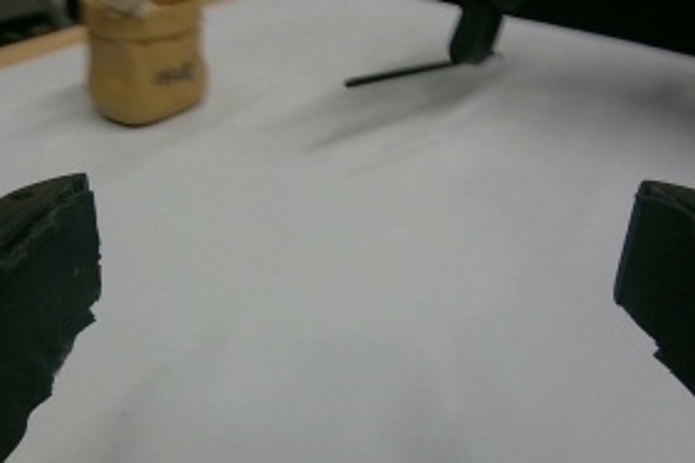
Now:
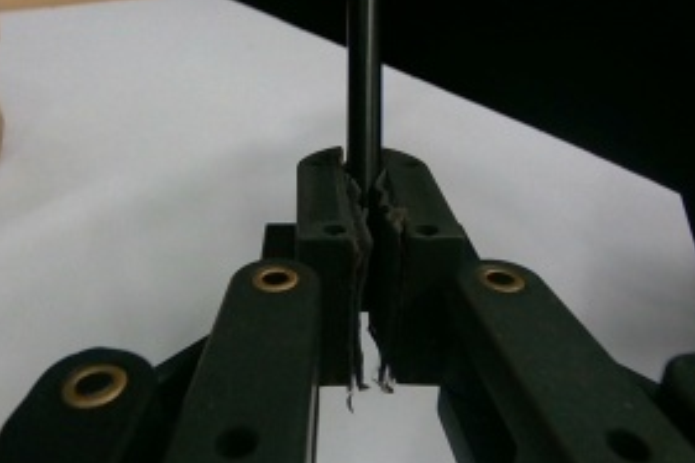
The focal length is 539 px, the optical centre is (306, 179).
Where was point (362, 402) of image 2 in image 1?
[433, 187]
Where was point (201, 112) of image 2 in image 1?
[318, 57]
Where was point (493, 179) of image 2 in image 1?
[544, 74]
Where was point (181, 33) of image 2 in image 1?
[294, 8]
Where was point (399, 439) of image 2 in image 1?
[455, 201]
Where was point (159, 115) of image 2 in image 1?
[290, 61]
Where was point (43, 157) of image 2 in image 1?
[228, 90]
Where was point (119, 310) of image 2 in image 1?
[290, 154]
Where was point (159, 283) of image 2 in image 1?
[309, 142]
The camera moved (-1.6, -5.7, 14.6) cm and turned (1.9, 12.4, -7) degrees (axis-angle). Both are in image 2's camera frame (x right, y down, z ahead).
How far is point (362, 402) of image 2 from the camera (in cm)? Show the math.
Same point in image 1: (433, 187)
Lens distortion: small
With the camera's turn undone = (433, 187) rotated by (-1.9, -12.4, 7) degrees = (312, 212)
Parallax in y = 212 - 402 = -190 px
Pixels from centre = 212 - 179 = 33 px
Depth = (focal length × move down - pixels from centre × move ahead) / parallax = (539 × (-5.7) - 33 × 14.6) / (-190) = (-3072.3 - 481.8) / (-190) = -3554.1 / (-190) = 18.7 cm
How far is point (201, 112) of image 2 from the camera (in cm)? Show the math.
Same point in image 1: (318, 57)
Lens distortion: small
With the camera's turn undone = (318, 57) rotated by (-1.9, -12.4, 7) degrees = (215, 69)
Parallax in y = 69 - 112 = -43 px
Pixels from centre = 69 - 179 = -110 px
Depth = (focal length × move down - pixels from centre × move ahead) / parallax = (539 × (-5.7) - (-110) × 14.6) / (-43) = (-3072.3 - (-1606)) / (-43) = -1466.3 / (-43) = 34.1 cm
